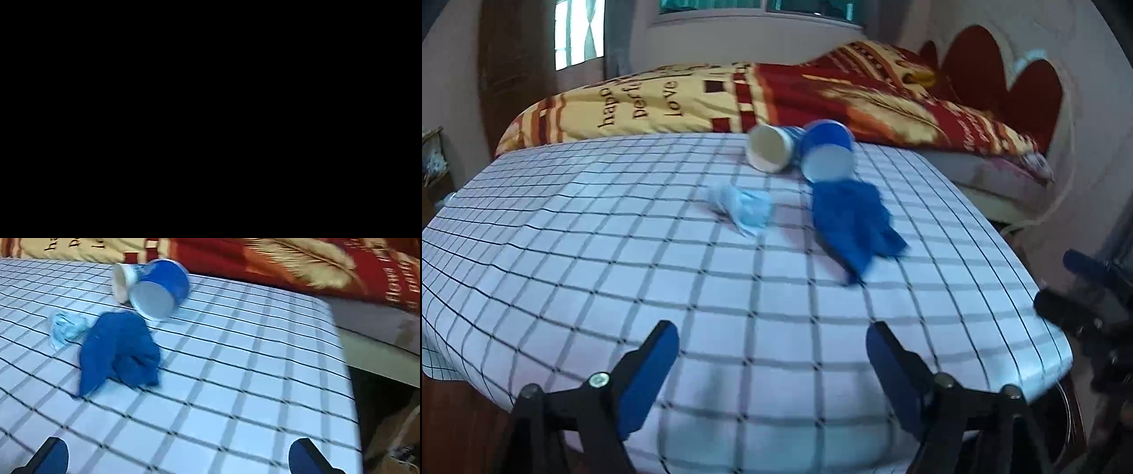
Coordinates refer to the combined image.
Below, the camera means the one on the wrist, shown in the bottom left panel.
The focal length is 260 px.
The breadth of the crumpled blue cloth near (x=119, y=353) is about nine centimetres.
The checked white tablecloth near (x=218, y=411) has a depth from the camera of twenty-four centimetres.
